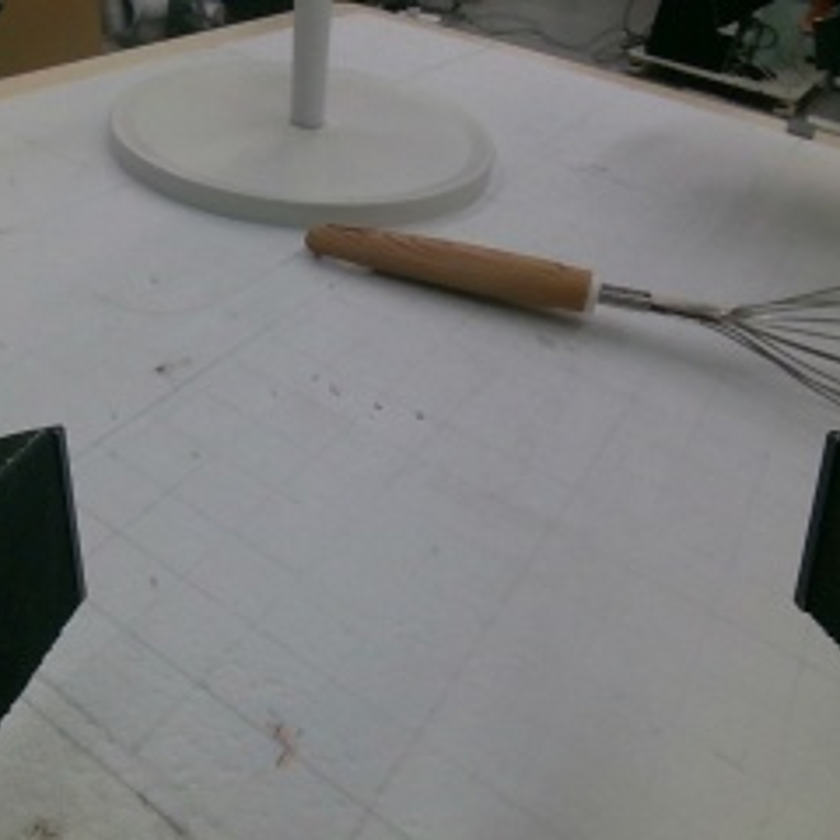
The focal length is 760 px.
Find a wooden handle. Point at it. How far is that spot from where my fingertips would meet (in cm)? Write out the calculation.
Where the fingertips would meet: pixel (429, 470), depth ≈ 11.4 cm
Wooden handle: pixel (526, 281), depth ≈ 31.2 cm
Ahead = object depth - fingertip depth = 31.2 - 11.4 = 19.8 cm
Right of the fingertips ≈ 5.7 cm
Down from the fingertips ≈ -6.4 cm
Straight-line distance = sqrt(ahead^2 + right^2 + down^2) = sqrt(19.8^2 + 5.7^2 + (-6.4)^2) = 21.6 cm
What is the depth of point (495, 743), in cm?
17.4
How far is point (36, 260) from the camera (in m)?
0.308
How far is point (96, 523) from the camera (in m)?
0.208
